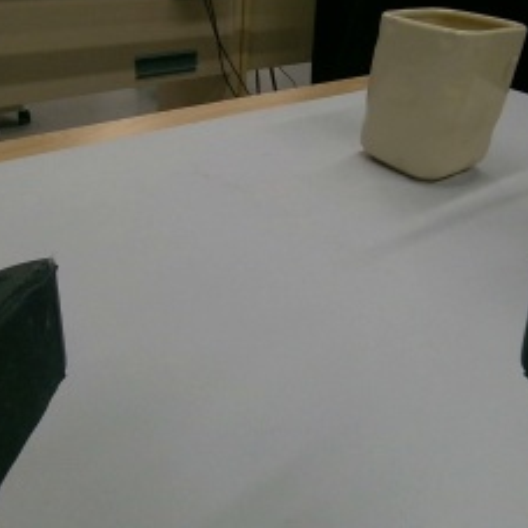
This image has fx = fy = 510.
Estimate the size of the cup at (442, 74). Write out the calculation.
True size ≈ 13.5 cm
Edge pixels: (419, 179), (457, 10)
Size in pixels = √((457 - 419)² + (179 - 10)²) = 173 px
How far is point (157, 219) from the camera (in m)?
0.318
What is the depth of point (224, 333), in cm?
23.6
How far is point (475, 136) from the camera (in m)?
0.369
